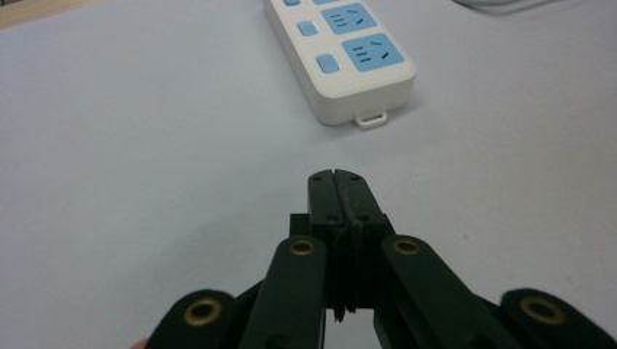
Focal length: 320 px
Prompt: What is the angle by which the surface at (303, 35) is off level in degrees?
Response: 3

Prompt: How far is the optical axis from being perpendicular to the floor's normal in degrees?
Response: 58

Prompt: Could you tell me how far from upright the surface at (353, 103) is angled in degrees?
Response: 6

